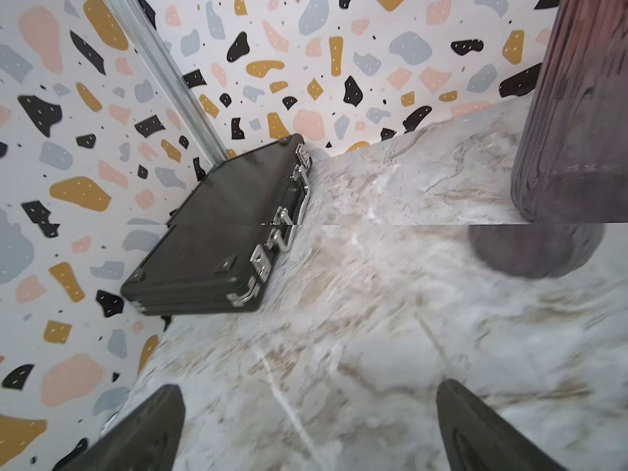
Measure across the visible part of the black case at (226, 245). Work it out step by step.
Real size ≈ 30.9 cm
Endpoints: (178, 313), (303, 139)
Apparent size = sqrt((303 - 178)^2 + (313 - 139)^2) = 214 px
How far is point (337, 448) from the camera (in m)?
0.179
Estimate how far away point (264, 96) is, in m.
0.450
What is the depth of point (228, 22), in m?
0.390
